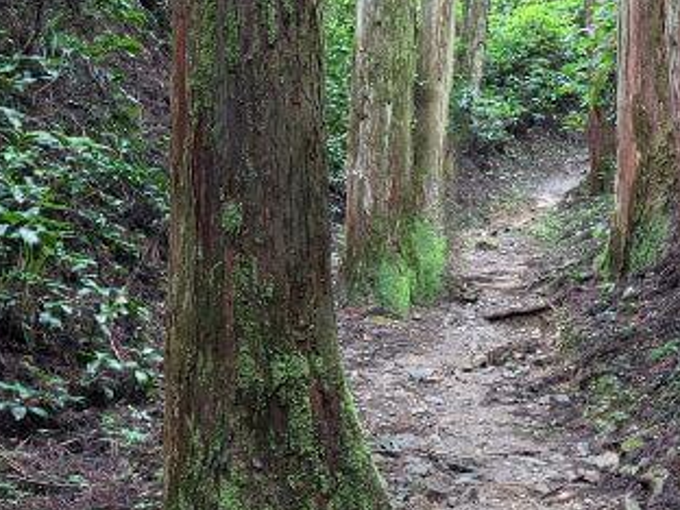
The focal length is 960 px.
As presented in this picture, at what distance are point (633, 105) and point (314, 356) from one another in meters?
4.57

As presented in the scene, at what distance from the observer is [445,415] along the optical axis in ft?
19.0

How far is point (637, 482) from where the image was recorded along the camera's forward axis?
427cm

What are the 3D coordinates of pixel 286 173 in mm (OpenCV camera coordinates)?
(-170, -270, 3217)

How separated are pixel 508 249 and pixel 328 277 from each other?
8.74 m

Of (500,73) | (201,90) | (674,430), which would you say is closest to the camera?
(201,90)

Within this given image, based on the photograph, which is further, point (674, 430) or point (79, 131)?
point (79, 131)

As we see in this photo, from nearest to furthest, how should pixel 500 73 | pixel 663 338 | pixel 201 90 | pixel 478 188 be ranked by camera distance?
pixel 201 90 → pixel 663 338 → pixel 478 188 → pixel 500 73

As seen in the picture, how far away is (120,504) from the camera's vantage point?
4.28m

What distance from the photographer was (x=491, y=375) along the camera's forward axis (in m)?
6.62

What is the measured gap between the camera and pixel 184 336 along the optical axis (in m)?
3.26

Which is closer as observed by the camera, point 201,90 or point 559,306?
point 201,90

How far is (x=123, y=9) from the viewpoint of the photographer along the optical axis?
8.25m

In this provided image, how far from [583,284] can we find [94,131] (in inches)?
160

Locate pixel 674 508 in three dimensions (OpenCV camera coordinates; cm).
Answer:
(138, 106, 385)

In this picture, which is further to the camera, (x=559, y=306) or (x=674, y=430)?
(x=559, y=306)

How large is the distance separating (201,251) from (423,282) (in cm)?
573

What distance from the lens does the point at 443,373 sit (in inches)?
265

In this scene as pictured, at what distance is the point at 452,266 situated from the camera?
10257 mm

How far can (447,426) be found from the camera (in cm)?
556

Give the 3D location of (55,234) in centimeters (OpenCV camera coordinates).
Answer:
(-164, -12, 592)

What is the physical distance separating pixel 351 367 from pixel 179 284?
3.59m

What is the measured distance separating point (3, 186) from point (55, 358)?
1.25 m
